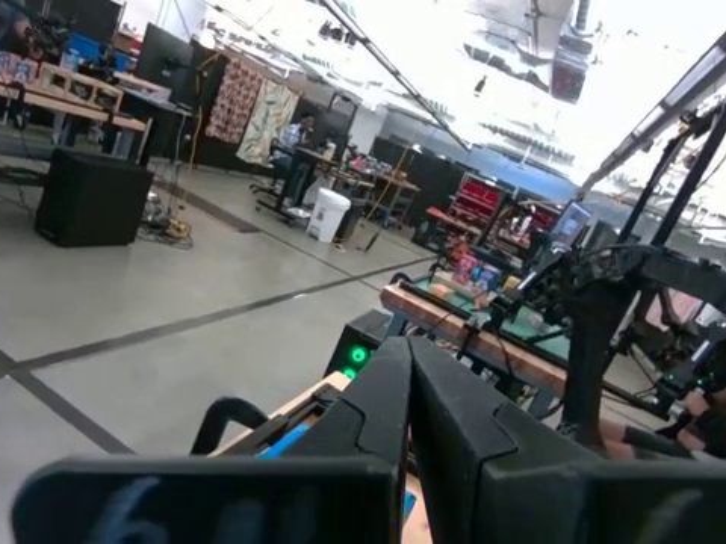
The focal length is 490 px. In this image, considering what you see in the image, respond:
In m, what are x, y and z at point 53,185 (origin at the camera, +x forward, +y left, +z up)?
(3.237, 2.042, 0.573)

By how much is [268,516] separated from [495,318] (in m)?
1.897

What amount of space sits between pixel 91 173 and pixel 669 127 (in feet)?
13.139

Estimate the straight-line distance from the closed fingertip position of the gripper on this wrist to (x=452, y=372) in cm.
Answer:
2.4

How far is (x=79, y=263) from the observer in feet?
10.250

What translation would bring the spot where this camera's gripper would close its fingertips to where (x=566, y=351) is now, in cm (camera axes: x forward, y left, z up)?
(178.2, -78.1, -29.0)

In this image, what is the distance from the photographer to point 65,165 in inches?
125.44

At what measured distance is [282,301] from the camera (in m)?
3.838

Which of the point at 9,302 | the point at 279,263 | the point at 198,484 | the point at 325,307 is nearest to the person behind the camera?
the point at 198,484

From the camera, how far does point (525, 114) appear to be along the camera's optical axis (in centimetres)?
515.8

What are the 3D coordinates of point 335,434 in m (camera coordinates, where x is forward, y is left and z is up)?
(0.064, 0.004, -0.021)

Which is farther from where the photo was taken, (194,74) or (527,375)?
(194,74)

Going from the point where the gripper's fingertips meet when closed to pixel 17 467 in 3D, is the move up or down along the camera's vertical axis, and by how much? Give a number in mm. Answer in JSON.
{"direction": "down", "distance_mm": 607}

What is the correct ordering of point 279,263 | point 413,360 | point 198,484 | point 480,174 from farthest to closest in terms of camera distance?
point 480,174
point 279,263
point 413,360
point 198,484

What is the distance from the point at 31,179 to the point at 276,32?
123.89 inches

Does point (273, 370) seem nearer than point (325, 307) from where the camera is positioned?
Yes

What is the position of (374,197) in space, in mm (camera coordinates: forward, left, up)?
(6034, -141, 916)

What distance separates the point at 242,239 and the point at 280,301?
1.402m

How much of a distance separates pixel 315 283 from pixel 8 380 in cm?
284.4

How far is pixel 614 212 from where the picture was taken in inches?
195.09

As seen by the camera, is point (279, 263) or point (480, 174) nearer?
point (279, 263)

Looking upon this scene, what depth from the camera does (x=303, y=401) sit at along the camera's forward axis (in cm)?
80.1

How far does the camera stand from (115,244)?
3567 millimetres

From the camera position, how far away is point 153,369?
2.359m

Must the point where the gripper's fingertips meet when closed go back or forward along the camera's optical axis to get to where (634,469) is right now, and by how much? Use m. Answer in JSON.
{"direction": "back", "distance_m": 0.074}

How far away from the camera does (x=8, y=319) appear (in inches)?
90.22

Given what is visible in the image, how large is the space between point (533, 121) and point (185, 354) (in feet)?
13.950
